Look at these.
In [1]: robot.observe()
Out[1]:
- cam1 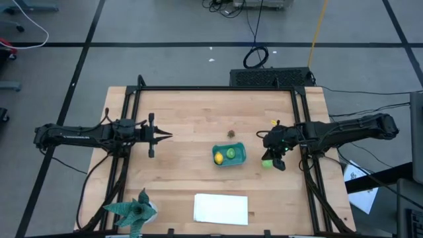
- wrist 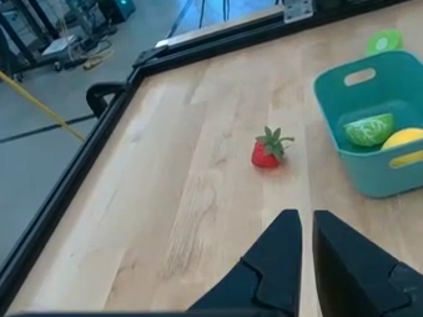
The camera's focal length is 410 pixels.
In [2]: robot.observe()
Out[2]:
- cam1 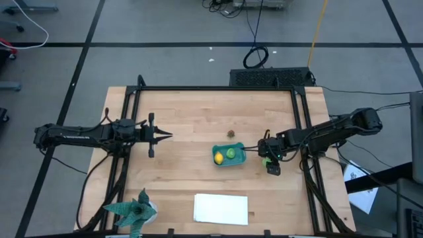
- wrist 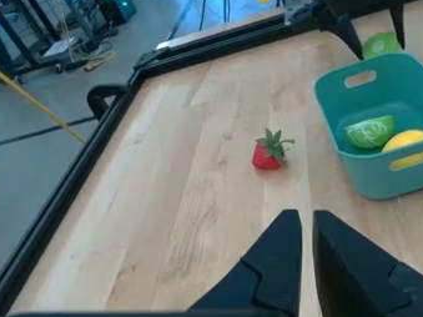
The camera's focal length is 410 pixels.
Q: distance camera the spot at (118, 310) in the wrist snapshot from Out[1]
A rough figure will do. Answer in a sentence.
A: The spot at (118, 310) in the wrist snapshot from Out[1] appears at a camera distance of 35 cm.
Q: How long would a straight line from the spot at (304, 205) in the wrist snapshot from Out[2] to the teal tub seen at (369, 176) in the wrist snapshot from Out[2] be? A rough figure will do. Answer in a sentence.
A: Between the spot at (304, 205) in the wrist snapshot from Out[2] and the teal tub seen at (369, 176) in the wrist snapshot from Out[2], the distance is 7 cm.
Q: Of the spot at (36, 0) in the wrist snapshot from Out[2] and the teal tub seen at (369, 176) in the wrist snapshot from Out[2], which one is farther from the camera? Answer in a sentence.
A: Seen from the camera, of the teal tub seen at (369, 176) in the wrist snapshot from Out[2] and the spot at (36, 0) in the wrist snapshot from Out[2] the further one is the spot at (36, 0) in the wrist snapshot from Out[2].
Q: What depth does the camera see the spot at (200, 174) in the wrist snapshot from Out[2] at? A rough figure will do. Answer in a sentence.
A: The camera's distance to the spot at (200, 174) in the wrist snapshot from Out[2] comes out to 47 cm.
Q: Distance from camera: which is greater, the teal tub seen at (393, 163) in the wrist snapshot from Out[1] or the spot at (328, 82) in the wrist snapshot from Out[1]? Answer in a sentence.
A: When the teal tub seen at (393, 163) in the wrist snapshot from Out[1] and the spot at (328, 82) in the wrist snapshot from Out[1] are compared by camera distance, the farther is the spot at (328, 82) in the wrist snapshot from Out[1].
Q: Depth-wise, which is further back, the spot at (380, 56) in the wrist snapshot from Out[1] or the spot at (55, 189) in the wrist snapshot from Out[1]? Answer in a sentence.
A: Of the spot at (380, 56) in the wrist snapshot from Out[1] and the spot at (55, 189) in the wrist snapshot from Out[1], the one sitting further away is the spot at (55, 189) in the wrist snapshot from Out[1].
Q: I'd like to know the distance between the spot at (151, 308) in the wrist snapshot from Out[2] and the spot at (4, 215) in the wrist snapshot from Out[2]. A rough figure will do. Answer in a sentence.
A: As the crow flies, the spot at (151, 308) in the wrist snapshot from Out[2] to the spot at (4, 215) in the wrist snapshot from Out[2] is 224 cm.
